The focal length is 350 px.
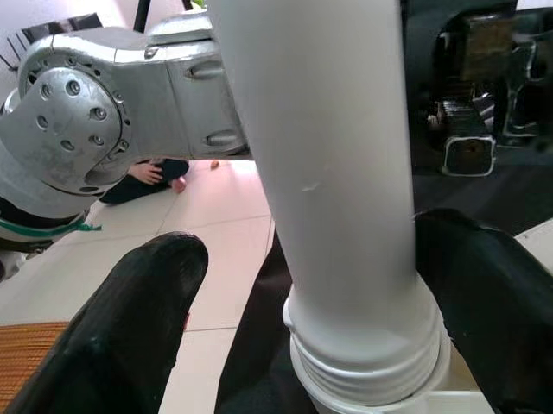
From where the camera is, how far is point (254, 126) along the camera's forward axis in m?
0.069

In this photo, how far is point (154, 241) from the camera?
0.280 feet

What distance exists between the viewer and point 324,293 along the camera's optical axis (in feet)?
0.289

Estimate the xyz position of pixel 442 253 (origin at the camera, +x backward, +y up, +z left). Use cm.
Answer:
(-8.2, -1.2, -3.9)

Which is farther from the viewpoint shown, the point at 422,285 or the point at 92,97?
the point at 92,97

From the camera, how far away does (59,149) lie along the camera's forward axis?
14.5 centimetres

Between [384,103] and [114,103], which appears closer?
[384,103]

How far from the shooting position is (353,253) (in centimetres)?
7.9

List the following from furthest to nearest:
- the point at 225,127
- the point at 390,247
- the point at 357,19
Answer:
the point at 225,127 > the point at 390,247 > the point at 357,19

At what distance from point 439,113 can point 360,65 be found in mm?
33

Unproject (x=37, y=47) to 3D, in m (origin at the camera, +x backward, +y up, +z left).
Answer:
(-0.137, 0.061, 0.093)

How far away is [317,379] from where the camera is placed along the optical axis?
102 millimetres

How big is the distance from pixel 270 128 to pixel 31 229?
187 millimetres

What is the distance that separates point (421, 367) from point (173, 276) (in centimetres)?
7.1

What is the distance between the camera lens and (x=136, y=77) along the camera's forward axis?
4.87 inches

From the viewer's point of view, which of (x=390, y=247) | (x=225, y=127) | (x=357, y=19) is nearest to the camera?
(x=357, y=19)

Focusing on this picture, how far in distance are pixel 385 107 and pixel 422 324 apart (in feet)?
0.201

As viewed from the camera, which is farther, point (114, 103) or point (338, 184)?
point (114, 103)

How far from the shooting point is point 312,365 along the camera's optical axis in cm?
10.1

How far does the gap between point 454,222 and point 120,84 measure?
4.69 inches

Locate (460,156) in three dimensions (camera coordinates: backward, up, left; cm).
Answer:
(-8.5, 1.1, -4.5)

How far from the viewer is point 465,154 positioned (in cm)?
8.4

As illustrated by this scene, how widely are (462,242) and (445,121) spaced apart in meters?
0.029
